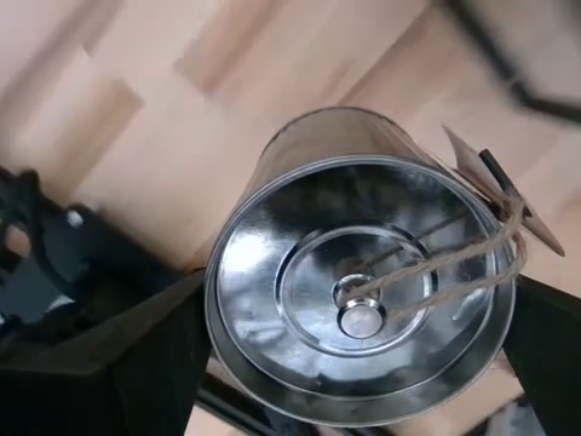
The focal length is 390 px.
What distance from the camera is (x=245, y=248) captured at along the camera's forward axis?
0.091m

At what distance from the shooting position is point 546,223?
0.304 meters

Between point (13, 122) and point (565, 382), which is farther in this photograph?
point (13, 122)

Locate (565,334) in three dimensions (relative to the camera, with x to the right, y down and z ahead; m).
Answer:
(0.055, 0.023, 0.073)

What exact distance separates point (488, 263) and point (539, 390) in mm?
29

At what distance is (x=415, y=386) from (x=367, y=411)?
1.4cm

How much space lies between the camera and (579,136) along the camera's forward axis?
276 mm

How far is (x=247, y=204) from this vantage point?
85mm

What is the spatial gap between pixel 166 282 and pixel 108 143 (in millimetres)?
106

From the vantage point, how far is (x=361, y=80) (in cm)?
26.3

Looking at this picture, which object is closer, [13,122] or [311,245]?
[311,245]

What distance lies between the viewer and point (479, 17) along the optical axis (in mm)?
246

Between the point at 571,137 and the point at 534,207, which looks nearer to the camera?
the point at 571,137

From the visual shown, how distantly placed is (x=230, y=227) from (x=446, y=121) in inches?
9.19

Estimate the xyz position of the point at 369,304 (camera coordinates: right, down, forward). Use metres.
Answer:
(0.018, 0.019, 0.086)

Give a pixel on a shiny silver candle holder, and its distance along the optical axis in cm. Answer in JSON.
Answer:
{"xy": [357, 265], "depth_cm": 8.8}

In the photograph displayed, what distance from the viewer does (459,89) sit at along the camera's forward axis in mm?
264

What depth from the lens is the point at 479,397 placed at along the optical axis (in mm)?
378
